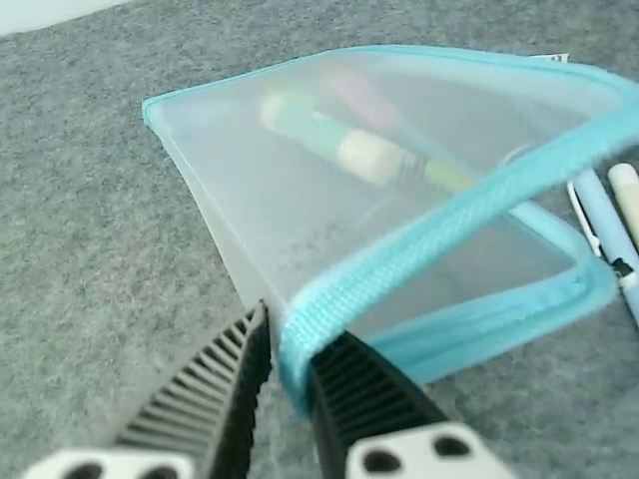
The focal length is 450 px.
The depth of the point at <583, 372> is 7 inches.
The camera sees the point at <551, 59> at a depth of 9 inches.
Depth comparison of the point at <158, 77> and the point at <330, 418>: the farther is the point at <158, 77>.
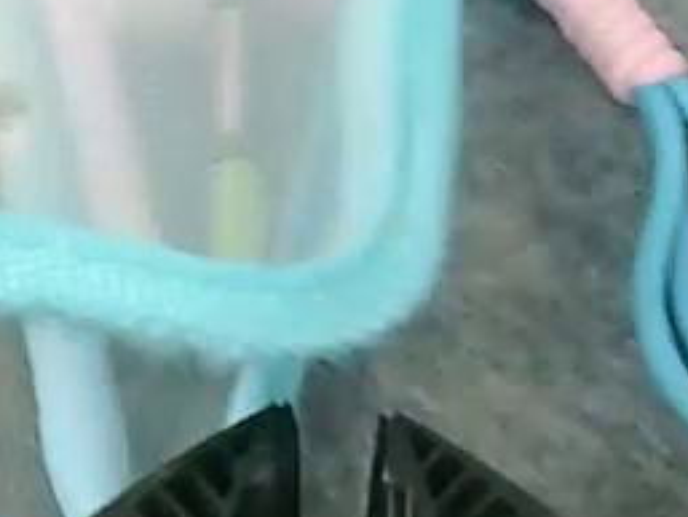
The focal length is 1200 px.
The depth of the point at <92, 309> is 5 inches.
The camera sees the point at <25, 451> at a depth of 8 inches.
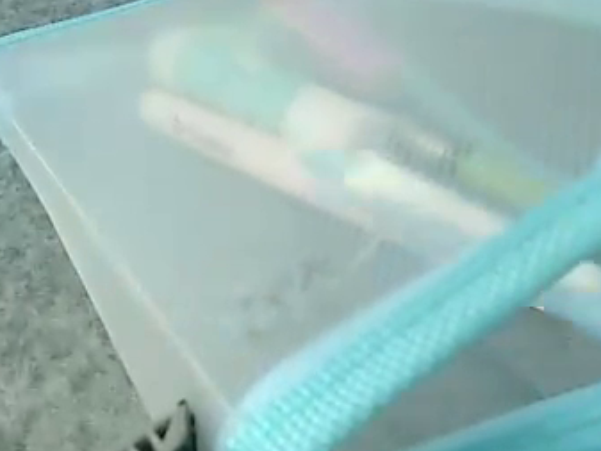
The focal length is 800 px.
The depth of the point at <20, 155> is 9 inches.
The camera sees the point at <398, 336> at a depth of 4 inches.
